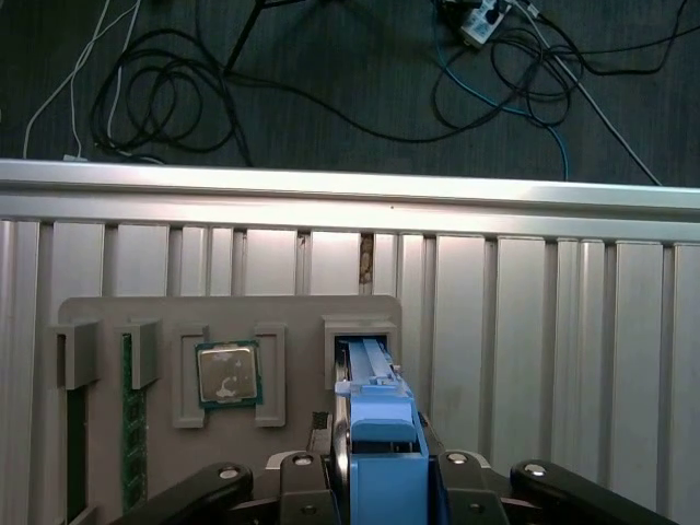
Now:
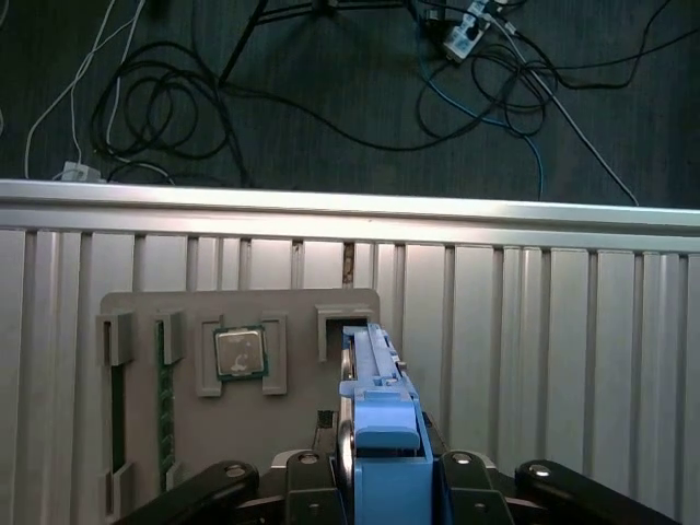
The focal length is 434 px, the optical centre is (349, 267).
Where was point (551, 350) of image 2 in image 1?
[617, 367]
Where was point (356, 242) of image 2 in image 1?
[375, 233]
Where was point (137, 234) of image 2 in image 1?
[108, 224]
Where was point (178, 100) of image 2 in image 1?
[182, 89]
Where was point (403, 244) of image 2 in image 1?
[433, 235]
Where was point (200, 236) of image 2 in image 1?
[185, 226]
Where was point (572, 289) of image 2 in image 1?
[643, 291]
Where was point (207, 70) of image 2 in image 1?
[211, 59]
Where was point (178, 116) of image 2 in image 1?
[182, 107]
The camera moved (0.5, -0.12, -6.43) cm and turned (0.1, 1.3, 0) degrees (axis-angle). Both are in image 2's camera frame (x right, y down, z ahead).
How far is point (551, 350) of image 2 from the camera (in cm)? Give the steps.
Same point in image 1: (617, 367)
Lens distortion: small
With the camera's turn undone = (617, 367) rotated by (-0.1, -1.3, 0) degrees = (604, 366)
Disparity in x = 604 - 551 = 53 px
Pixels from centre = 604 - 349 = 255 px
Depth = (focal length * move right - pixels from centre * move ahead) / disparity = (434 * 0.5 - 255 * (-6.43)) / 53 = (217 - (-1639.65)) / 53 = 1856.65 / 53 = 35.0 cm
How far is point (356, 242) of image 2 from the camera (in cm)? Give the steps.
Same point in image 1: (375, 233)
Lens distortion: small
With the camera's turn undone = (375, 233) rotated by (-0.1, -1.3, 0) degrees = (365, 234)
Disparity in x = 365 - 356 = 9 px, too small to triangulate
Depth by eye ~ 34.0 cm
